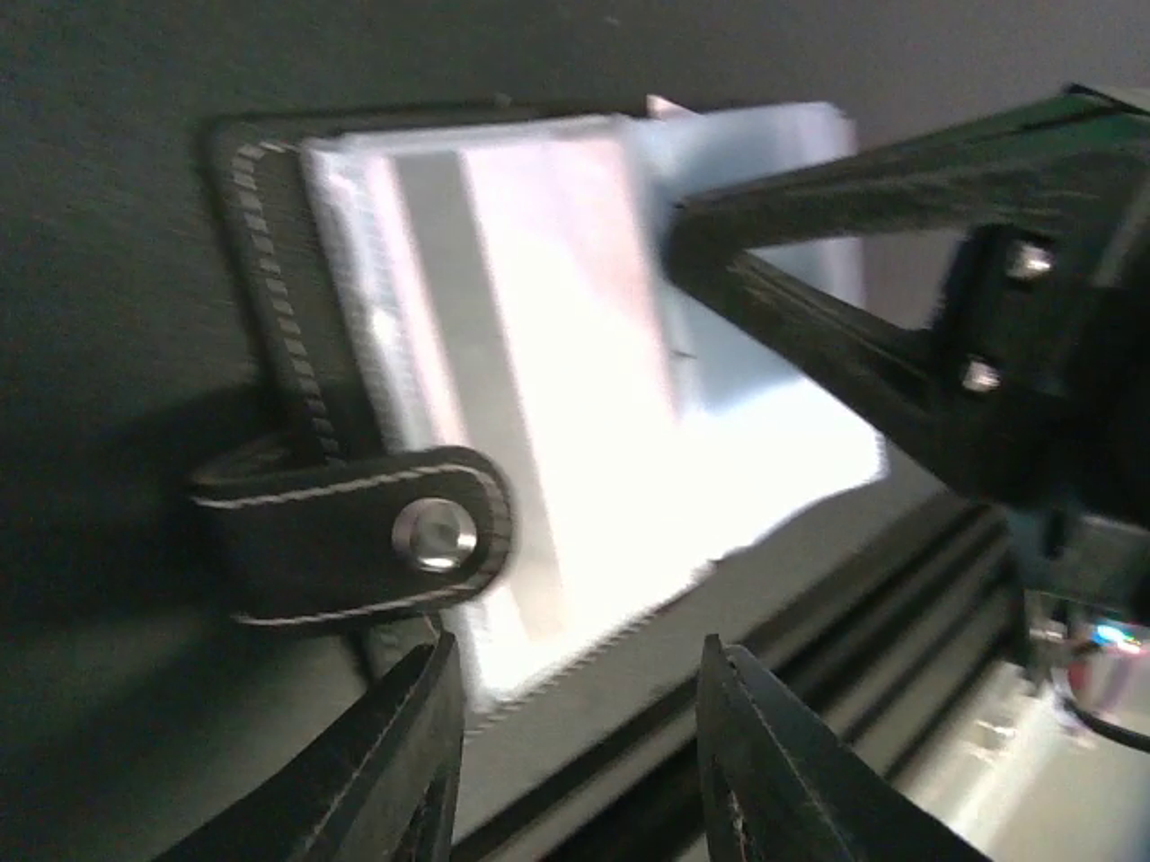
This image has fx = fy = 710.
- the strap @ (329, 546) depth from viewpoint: 0.089 meters.
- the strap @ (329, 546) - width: 0.021 meters.
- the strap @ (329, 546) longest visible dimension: 0.037 meters.
